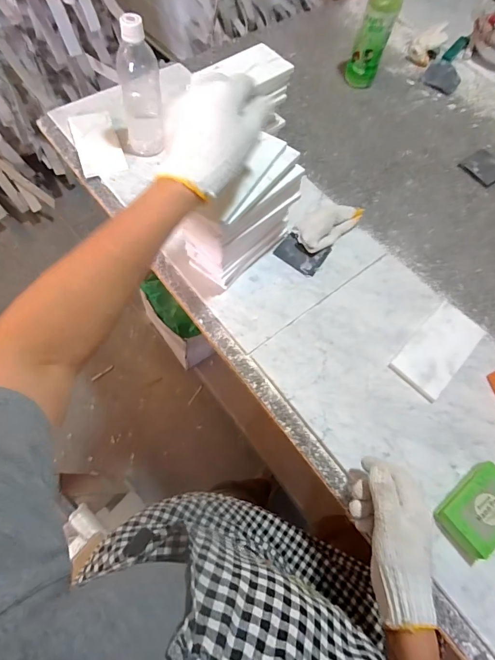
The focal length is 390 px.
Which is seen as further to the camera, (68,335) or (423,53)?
(423,53)

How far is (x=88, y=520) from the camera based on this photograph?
0.573 m

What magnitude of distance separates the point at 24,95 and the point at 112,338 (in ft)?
3.148

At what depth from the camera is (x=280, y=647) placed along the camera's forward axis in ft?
0.720

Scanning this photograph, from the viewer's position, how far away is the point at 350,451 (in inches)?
19.88

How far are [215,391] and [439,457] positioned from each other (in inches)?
30.48

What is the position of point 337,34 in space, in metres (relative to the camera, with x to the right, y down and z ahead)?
(0.222, -0.734, 0.942)

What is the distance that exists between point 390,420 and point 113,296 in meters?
0.401

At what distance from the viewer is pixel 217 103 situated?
1.069ft

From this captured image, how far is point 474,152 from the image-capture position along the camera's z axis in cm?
77.0

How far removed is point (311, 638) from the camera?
23.9cm

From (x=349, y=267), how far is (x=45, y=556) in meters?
0.553

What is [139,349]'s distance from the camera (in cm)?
138.0

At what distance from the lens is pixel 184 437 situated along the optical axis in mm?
1277

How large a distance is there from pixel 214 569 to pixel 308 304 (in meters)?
0.413

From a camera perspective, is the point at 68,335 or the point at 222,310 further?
the point at 222,310

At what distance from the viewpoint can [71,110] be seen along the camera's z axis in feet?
2.354

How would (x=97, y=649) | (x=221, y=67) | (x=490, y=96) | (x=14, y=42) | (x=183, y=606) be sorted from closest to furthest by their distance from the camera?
(x=97, y=649) < (x=183, y=606) < (x=221, y=67) < (x=490, y=96) < (x=14, y=42)

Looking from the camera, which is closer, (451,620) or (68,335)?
(68,335)

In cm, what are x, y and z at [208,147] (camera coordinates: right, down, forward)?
(-3.5, -16.2, 33.5)

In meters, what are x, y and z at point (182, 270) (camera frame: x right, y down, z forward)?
(-0.103, -0.093, 0.599)

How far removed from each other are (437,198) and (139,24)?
0.572m

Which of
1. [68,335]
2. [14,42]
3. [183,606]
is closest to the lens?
[183,606]
